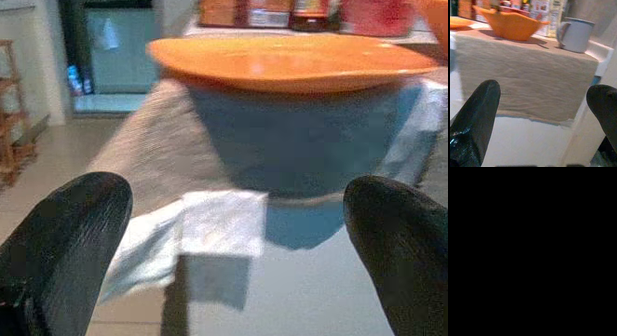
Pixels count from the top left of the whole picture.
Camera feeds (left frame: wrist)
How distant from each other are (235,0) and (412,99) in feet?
1.51

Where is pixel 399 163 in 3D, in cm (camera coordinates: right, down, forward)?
(14.9, -0.4, 32.8)

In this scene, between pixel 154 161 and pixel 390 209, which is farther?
pixel 154 161

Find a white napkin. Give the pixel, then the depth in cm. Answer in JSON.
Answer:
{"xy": [218, 221], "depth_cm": 32.1}

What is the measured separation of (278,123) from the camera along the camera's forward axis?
0.29 metres

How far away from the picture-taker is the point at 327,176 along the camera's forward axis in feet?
1.02

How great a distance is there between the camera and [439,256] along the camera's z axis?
68mm

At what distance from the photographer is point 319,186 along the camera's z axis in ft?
1.04

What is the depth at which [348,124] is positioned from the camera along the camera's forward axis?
0.29 metres

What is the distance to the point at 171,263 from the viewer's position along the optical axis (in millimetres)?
320

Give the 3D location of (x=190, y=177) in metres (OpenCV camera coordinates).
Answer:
(-0.028, 0.007, 0.310)

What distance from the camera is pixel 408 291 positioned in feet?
0.25

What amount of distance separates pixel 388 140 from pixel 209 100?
0.15 metres

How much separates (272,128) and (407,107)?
0.10 m

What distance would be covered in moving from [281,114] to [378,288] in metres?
0.21

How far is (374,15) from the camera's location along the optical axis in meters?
0.56

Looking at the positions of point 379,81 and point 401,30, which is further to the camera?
point 401,30

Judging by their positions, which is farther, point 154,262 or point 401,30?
point 401,30
